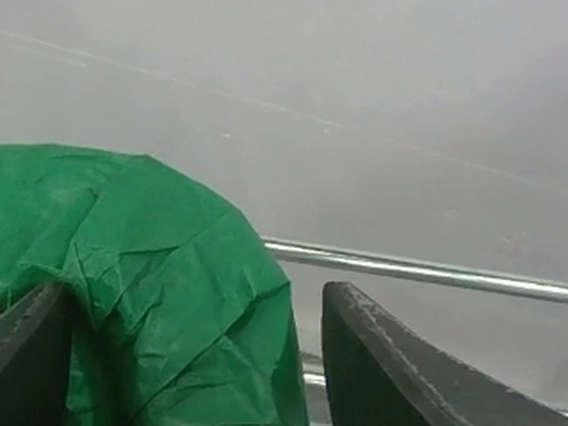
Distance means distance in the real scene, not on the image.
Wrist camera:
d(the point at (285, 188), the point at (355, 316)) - 48.7 centimeters
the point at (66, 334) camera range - 13.7 centimeters
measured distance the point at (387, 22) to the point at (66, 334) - 38.9 centimeters
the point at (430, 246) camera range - 62.1 centimeters
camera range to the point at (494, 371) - 72.4 centimeters
